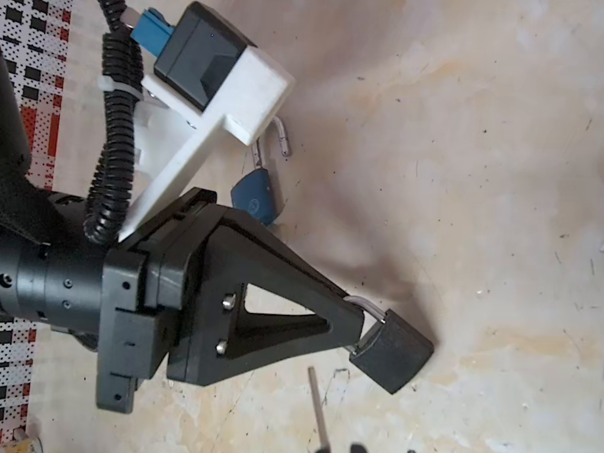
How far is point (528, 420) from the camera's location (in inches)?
7.01

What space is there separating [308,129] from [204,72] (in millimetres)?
132

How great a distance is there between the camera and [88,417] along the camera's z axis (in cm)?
51.9

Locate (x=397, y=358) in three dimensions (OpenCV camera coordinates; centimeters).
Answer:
(4.7, 5.9, 20.8)

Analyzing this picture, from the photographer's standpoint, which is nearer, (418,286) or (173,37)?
(173,37)

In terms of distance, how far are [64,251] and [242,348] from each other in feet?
0.277

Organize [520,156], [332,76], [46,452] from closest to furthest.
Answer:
[520,156], [332,76], [46,452]

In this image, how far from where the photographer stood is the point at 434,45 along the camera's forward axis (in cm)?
22.9

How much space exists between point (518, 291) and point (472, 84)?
95 mm

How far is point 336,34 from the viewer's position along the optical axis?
0.934 ft

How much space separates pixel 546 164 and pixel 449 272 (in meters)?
0.063

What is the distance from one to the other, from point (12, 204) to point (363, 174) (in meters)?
0.168

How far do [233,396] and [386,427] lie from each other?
13.7 centimetres

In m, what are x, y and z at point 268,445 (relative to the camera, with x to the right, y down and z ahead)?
(-0.021, 0.135, 0.293)

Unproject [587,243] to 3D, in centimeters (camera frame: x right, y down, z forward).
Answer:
(11.4, 0.6, 16.8)

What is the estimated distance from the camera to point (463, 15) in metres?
0.219

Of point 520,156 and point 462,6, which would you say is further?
point 462,6

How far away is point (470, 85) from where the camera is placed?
21.2cm

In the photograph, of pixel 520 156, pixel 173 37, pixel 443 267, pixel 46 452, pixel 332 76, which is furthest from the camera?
pixel 46 452

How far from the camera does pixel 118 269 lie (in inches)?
6.27

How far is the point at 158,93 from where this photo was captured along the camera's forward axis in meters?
0.171

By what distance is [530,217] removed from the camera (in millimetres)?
185

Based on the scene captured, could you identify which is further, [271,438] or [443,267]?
[271,438]
